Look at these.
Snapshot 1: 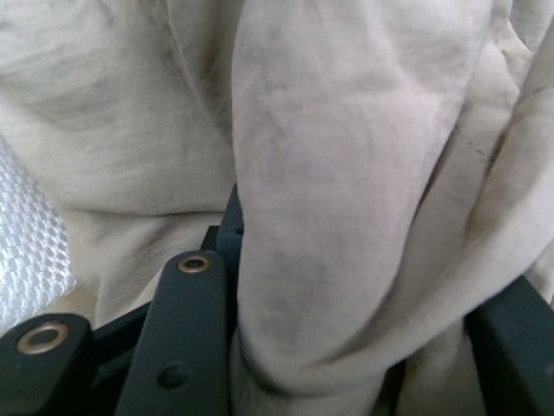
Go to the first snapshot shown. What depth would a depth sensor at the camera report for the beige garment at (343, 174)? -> 6.6 cm
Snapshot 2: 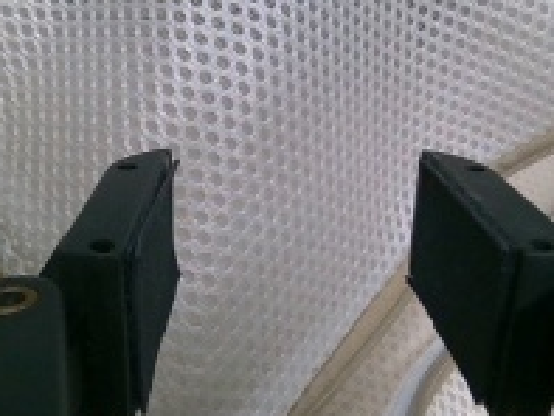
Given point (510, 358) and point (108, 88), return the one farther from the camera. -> point (108, 88)
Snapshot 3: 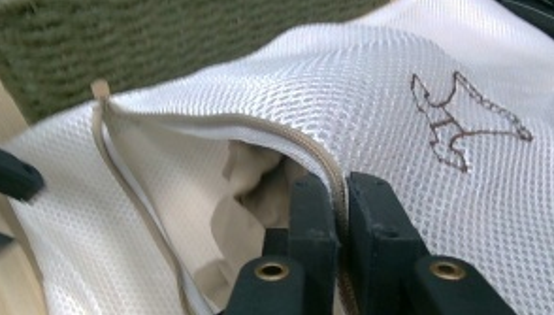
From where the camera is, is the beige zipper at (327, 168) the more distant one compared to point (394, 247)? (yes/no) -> yes
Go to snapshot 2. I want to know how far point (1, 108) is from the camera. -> 16.1 cm
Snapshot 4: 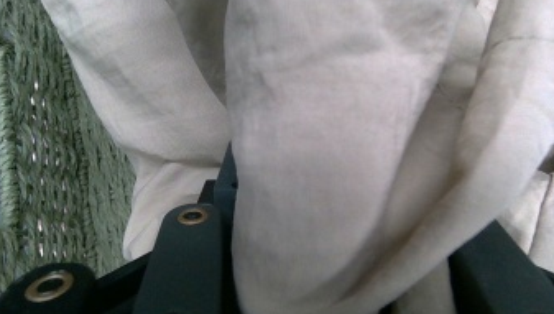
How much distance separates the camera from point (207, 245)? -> 6.8 cm
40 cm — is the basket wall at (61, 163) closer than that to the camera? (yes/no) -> yes
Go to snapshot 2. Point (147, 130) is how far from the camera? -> 15.7 cm
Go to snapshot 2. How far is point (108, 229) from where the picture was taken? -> 8.3 cm
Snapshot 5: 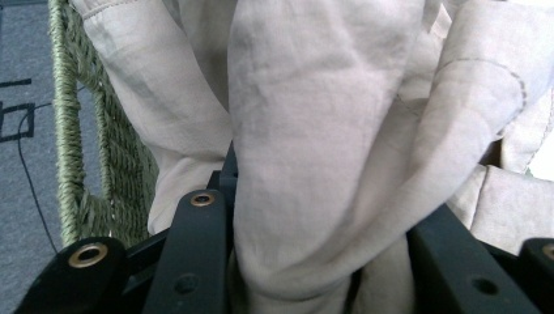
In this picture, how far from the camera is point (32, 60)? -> 93.0 cm
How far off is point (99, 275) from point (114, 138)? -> 19.4 cm
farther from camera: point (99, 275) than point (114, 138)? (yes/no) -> no
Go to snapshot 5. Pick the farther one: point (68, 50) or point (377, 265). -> point (68, 50)
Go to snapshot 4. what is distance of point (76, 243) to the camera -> 20.1 cm
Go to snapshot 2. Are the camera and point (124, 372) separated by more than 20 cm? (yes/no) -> no
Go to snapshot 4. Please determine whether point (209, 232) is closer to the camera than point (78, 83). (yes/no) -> yes
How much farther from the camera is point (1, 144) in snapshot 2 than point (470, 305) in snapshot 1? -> 9.6 cm
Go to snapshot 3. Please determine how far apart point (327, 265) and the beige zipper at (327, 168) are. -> 4.6 cm
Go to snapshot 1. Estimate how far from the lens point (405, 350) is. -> 6.3 cm
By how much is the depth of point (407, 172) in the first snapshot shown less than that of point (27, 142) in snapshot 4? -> 10.4 cm
